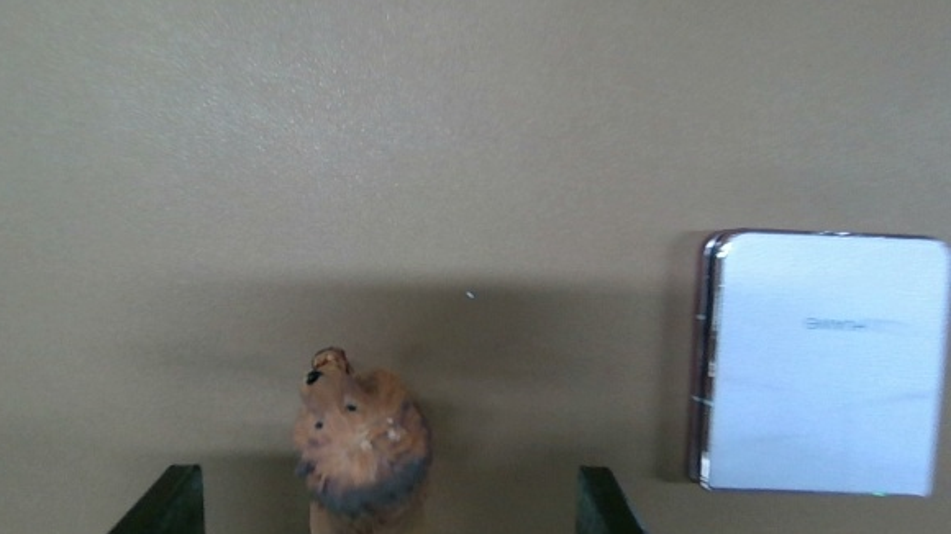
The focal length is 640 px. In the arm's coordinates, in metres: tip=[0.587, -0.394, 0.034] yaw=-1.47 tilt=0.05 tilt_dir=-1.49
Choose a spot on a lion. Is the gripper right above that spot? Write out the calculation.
Lion: pixel (364, 470)
Going straight down, the gripper lands at: (391, 481)
Gap right in the image ≈ -0.006 m
Gap up in the image ≈ 0.011 m
Image right, in the arm's axes = (cos(yaw), sin(yaw)) = (cos(-1.47), sin(-1.47)) = (0.101, -0.995)
Image up, in the arm's axes = (-sin(yaw), cos(yaw)) = (0.995, 0.101)
Move = gap right × image right + gap up × image up = -0.006 × (0.101, -0.995) + 0.011 × (0.995, 0.101) = (0.010, 0.007) m
Target = tip + move = (0.587, -0.394) + (0.010, 0.007) = (0.597, -0.387) m
Length of the move = √(0.010² + 0.007²) = 0.012 m
Lined up (within 0.02 m)? 0.012 < 0.02, so yes
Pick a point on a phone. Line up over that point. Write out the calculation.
Phone: pixel (820, 362)
Going straight down, the gripper lands at: (391, 481)
Gap right in the image ≈ 0.136 m
Gap up in the image ≈ 0.017 m
Image right, in the arm's axes = (cos(yaw), sin(yaw)) = (cos(-1.47), sin(-1.47)) = (0.101, -0.995)
Image up, in the arm's axes = (-sin(yaw), cos(yaw)) = (0.995, 0.101)
Move = gap right × image right + gap up × image up = 0.136 × (0.101, -0.995) + 0.017 × (0.995, 0.101) = (0.031, -0.134) m
Target = tip + move = (0.587, -0.394) + (0.031, -0.134) = (0.618, -0.528) m
Length of the move = √(0.031² + (-0.134)²) = 0.138 m
Lined up to begin with (within 0.02 m)? 0.138 ≥ 0.02, so no
